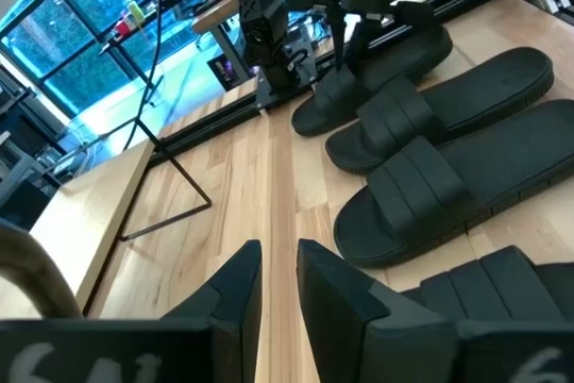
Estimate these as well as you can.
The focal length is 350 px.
**Question:** Along the approach axis only, how far from the fingertips to the black slide @ <440, 113>, in mm? No need to be exact.
**Answer:** 293 mm.

**Question:** Please give the three-axis offset from the jaws to the strap @ <398, 117>. Give it in mm. No need to be exact.
**Answer:** 149 mm right, 8 mm up, 282 mm forward.

**Question:** Can you see if the black slide @ <440, 113> is left of the fingertips?
**Answer:** No.

